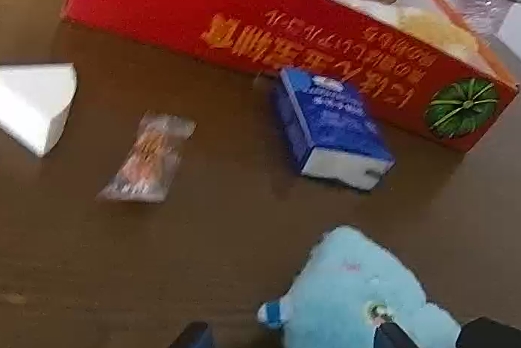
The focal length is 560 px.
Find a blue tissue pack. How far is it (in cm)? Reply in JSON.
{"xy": [329, 131], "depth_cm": 30.1}
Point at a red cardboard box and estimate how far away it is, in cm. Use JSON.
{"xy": [270, 34], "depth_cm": 33.6}
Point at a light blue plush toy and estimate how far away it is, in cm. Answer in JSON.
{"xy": [352, 318], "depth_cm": 16.9}
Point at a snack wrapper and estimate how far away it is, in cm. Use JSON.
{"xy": [147, 157], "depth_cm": 23.4}
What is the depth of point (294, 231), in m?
0.266
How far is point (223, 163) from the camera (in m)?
0.277
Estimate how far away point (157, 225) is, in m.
0.225
